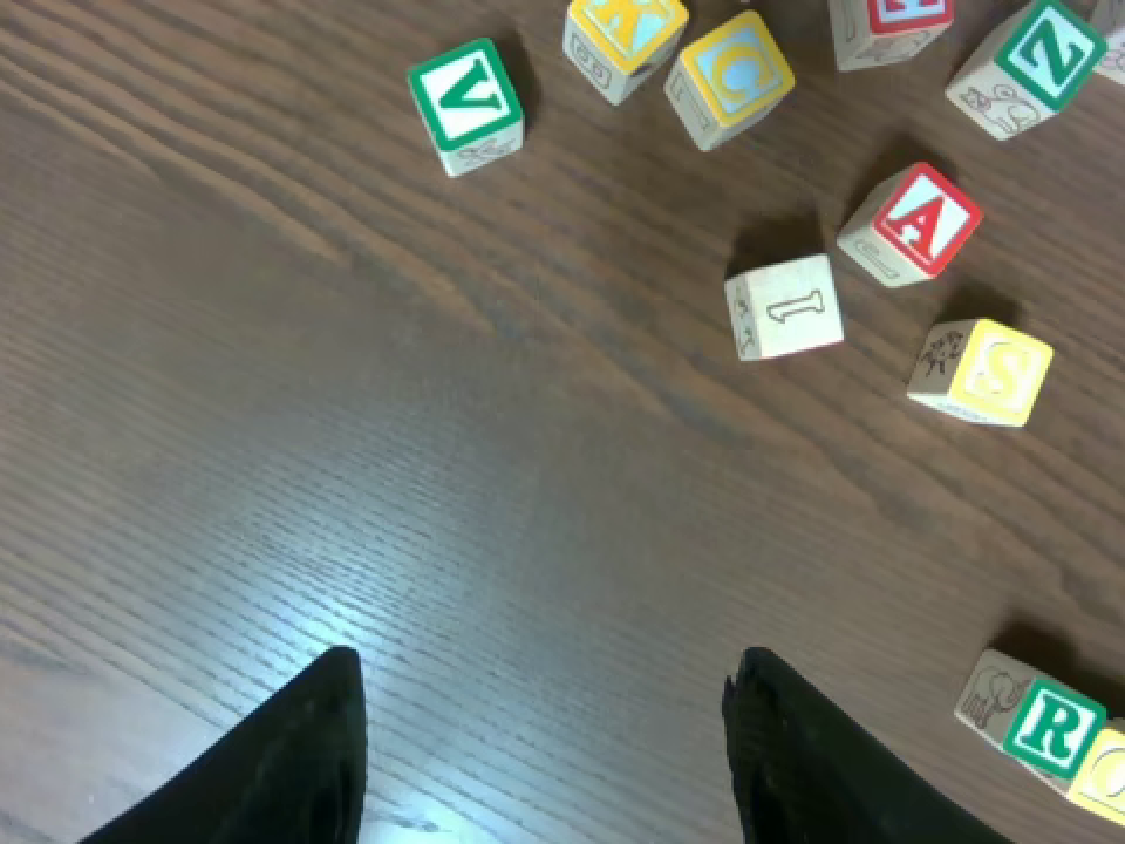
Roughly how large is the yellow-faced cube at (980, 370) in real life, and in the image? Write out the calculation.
Physical size ≈ 3.4 cm
Opposite edges: (961, 419), (998, 325)
Apparent size = √((998 - 961)² + (419 - 325)²) = 101 px
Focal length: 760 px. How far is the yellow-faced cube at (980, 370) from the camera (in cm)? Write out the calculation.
Distance from the camera = focal length × physical size / apparent size = 760 × 3.4 / 101 = 25.6 cm
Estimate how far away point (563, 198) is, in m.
0.282
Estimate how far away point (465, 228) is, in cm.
28.1
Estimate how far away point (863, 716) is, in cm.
29.6
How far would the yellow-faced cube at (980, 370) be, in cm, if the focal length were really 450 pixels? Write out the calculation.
Distance from the camera = focal length × physical size / apparent size = 450 × 3.4 / 101 = 15.1 cm
